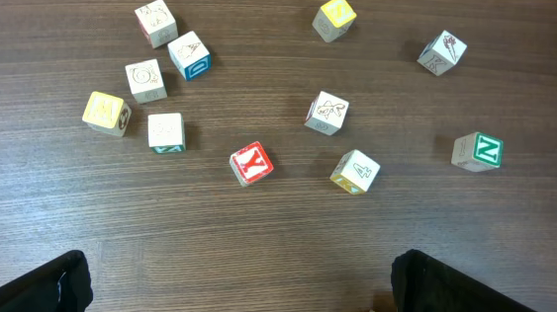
Answer right or left: which side of the gripper is the pale wooden cube @ (442, 52) on in the image?
right

To close up the space between the gripper and the plain cube @ (157, 21), which way should the gripper move sideways?
left

From the pale wooden cube @ (442, 52), is the red-marked cube @ (249, 161) down or up in the frame?
down

To drag the red-marked cube @ (249, 161) across to the plain cube @ (157, 21), does it go up or down in the image?
up

Which way across the photo must the plain cube @ (157, 21) be dragged so that it reaches the red-marked cube @ (249, 161)? Answer right or left.
right

